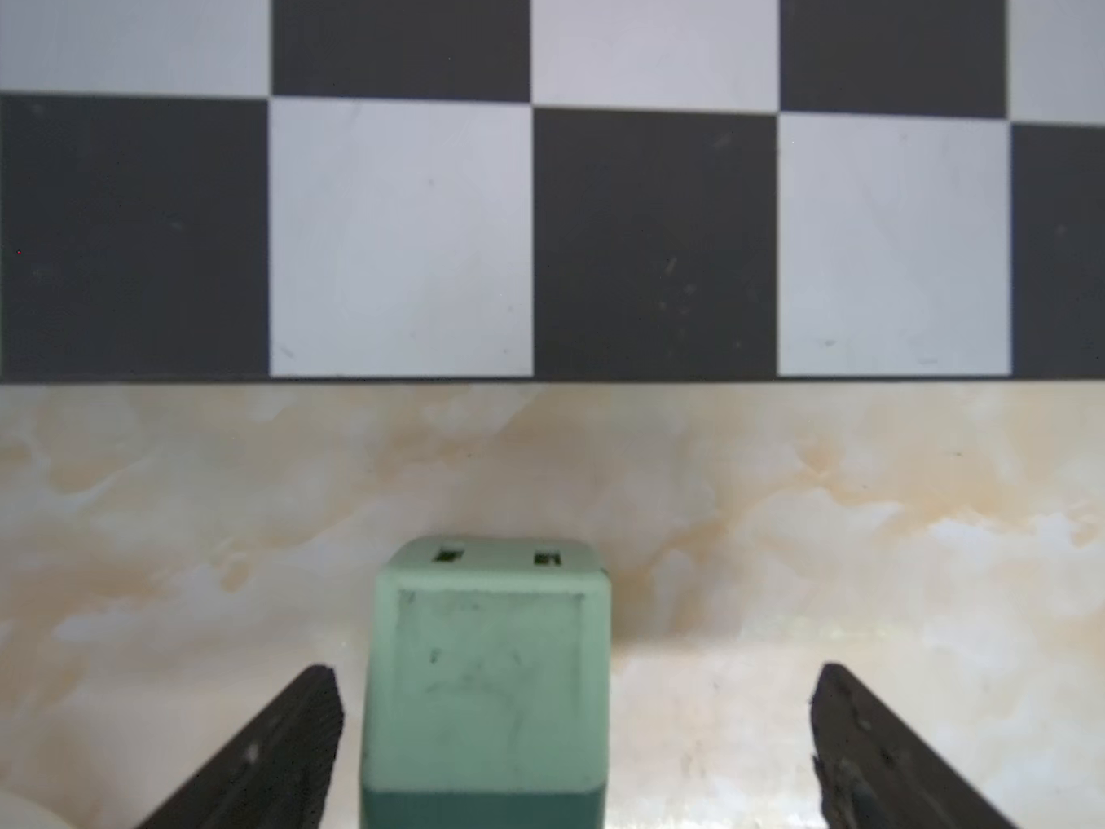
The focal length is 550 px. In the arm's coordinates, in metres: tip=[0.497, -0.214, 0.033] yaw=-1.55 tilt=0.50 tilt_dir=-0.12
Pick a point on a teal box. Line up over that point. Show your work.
Teal box: at (484, 714)
Going straight down, the gripper lands at: (581, 700)
Offset right in the image ≈ -0.016 m
Offset up in the image ≈ 0.002 m
Image right, in the arm's axes = (cos(yaw), sin(yaw)) = (cos(-1.55), sin(-1.55)) = (0.021, -1.000)
Image up, in the arm's axes = (-sin(yaw), cos(yaw)) = (1.000, 0.021)
Move = offset right × image right + offset up × image up = -0.016 × (0.021, -1.000) + 0.002 × (1.000, 0.021) = (0.002, 0.016) m
New position = tip + move = (0.497, -0.214) + (0.002, 0.016) = (0.499, -0.198) m
Distance to move = √(0.002² + 0.016²) = 0.016 m
Lined up to begin with (within 0.02 m)? 0.016 < 0.02, so yes
